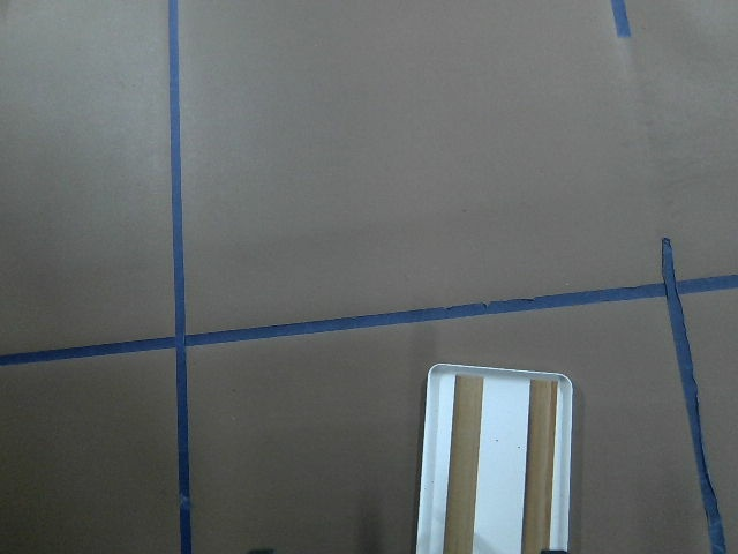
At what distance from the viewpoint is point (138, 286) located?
49.3 cm

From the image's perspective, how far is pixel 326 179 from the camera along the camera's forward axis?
469 mm

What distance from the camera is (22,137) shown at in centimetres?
55.0

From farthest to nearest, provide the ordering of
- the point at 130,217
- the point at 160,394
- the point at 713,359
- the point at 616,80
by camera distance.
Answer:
the point at 130,217, the point at 160,394, the point at 616,80, the point at 713,359

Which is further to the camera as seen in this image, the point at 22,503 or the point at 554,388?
the point at 22,503

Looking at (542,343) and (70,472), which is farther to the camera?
(70,472)

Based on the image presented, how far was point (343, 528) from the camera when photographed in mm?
421

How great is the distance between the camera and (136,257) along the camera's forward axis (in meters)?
0.498

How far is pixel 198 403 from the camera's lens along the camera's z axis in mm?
463

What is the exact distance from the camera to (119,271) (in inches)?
19.69

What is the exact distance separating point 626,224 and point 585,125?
0.086 metres

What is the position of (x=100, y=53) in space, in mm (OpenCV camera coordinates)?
(-273, -230, 544)

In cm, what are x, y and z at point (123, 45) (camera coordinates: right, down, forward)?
(-24.8, -23.6, 54.0)

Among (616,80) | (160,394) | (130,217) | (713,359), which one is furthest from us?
(130,217)

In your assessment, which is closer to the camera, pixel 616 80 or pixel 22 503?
pixel 616 80

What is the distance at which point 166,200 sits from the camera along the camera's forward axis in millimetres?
501

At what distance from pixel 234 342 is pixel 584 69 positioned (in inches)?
14.47

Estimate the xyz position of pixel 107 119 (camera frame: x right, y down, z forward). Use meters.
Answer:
(-0.259, -0.159, 0.530)

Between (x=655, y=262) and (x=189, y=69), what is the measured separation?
1.465 feet

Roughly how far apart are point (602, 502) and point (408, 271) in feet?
0.725

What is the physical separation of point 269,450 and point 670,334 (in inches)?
12.71

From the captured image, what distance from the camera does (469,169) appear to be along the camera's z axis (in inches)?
17.39

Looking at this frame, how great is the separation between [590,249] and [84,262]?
45.1cm
